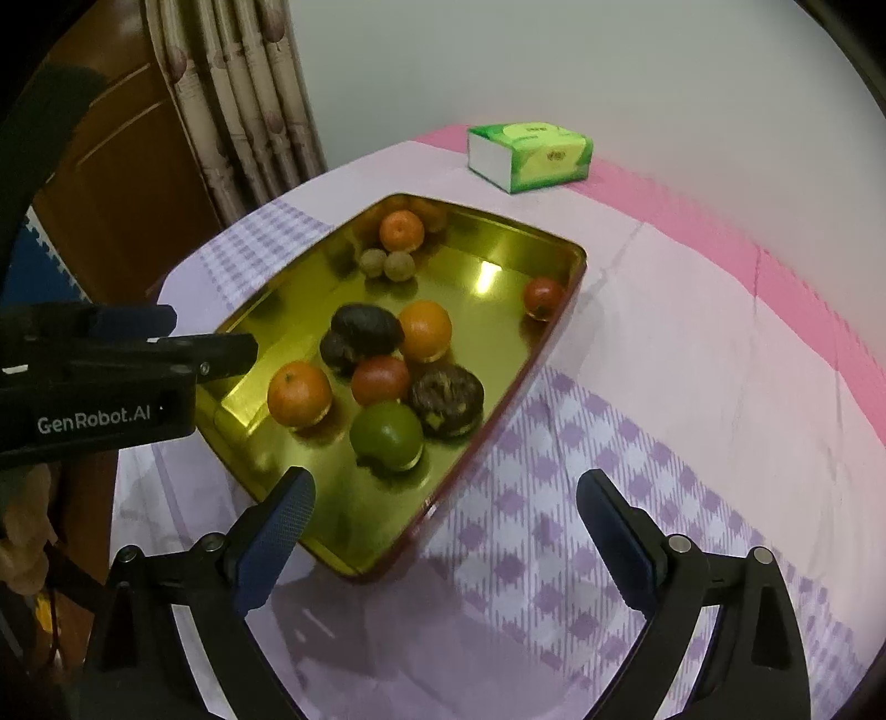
Jaw opening for the green fruit at (386, 435)?
Options: 0.9 in | 3.6 in | 2.2 in | 1.4 in
Answer: 1.4 in
Find the distance between the green fruit at (386, 435) and the camera.
Options: 2.8 in | 13.6 in | 6.2 in | 29.9 in
Answer: 6.2 in
Which is more close to camera, the green tissue box at (529, 155) or the gold tray at (261, 316)?
Options: the gold tray | the green tissue box
Answer: the gold tray
